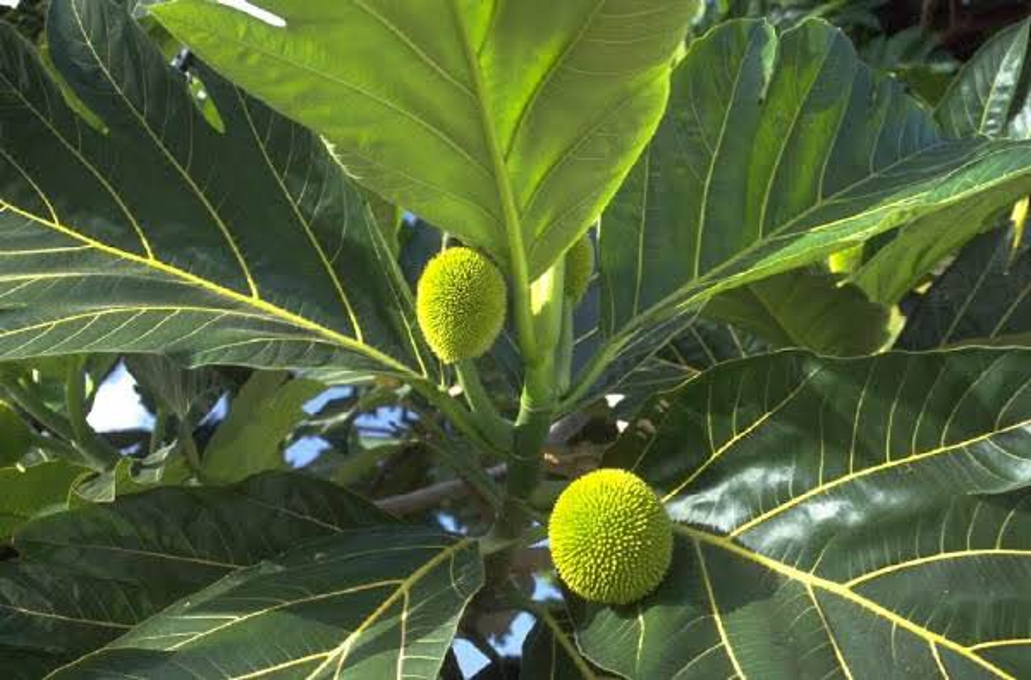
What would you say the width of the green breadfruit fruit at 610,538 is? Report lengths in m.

I'd estimate 0.088 m.

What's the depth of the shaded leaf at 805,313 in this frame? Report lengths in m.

Somewhere near 1.856 m.

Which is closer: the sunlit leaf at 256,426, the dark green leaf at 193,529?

Going with the dark green leaf.

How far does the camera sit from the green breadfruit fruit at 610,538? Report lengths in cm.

Around 144.7 cm.

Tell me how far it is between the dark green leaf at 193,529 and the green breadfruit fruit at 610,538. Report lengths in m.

Somewhere around 0.338 m.

